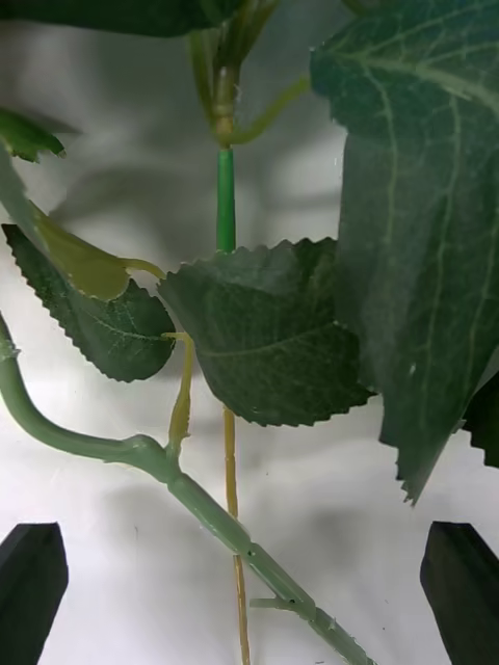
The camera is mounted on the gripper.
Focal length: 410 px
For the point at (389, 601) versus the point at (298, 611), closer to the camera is the point at (298, 611).
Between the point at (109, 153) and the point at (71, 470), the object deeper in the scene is the point at (71, 470).
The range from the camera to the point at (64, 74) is 3.9 inches.
